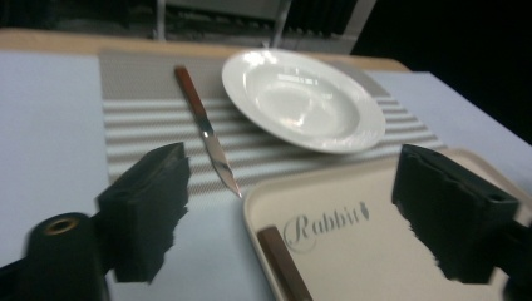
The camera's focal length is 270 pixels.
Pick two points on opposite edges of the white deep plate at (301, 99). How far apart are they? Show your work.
Physical size: about 20.8 cm
Edge pixels: (223, 66), (383, 135)
Size in the image = sqrt((383 - 223)^2 + (135 - 66)^2) = 174 px
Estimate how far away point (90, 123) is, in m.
0.26
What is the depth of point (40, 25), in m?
1.39
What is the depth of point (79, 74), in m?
0.30
